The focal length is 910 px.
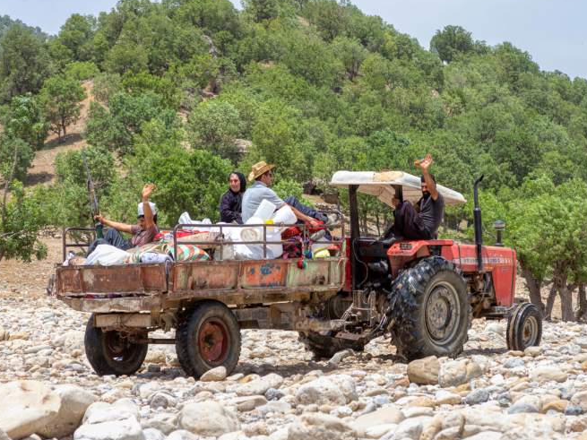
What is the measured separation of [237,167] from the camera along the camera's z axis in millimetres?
67579

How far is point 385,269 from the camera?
11755 millimetres

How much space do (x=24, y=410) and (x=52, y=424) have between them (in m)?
0.26

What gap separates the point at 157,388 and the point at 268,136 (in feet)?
202

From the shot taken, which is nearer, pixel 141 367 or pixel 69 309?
pixel 141 367

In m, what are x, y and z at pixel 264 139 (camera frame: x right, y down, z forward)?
(-2.20, -6.20, 70.05)

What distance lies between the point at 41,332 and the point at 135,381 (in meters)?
8.17

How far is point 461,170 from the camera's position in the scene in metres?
73.2

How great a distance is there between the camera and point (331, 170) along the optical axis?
6783 cm

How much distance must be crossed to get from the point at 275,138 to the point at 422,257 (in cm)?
5893

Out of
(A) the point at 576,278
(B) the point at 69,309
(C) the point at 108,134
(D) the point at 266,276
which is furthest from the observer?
(C) the point at 108,134

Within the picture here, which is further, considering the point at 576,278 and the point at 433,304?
the point at 576,278

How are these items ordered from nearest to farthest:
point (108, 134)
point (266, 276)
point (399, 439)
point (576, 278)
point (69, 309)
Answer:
point (399, 439) → point (266, 276) → point (69, 309) → point (576, 278) → point (108, 134)

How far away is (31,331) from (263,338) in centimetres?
517

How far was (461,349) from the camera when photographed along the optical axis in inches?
462

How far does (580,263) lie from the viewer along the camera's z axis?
33.0 metres

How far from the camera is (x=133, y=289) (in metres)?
10.1

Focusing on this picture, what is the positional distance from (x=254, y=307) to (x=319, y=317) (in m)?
1.17

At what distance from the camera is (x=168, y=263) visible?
9775mm

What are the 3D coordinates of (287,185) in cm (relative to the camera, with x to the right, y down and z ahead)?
(-35, -198, 5161)

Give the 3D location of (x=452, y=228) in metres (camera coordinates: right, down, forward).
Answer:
(11.13, 0.63, 63.76)

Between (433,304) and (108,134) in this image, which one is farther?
(108,134)

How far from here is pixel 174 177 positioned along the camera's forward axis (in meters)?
45.4
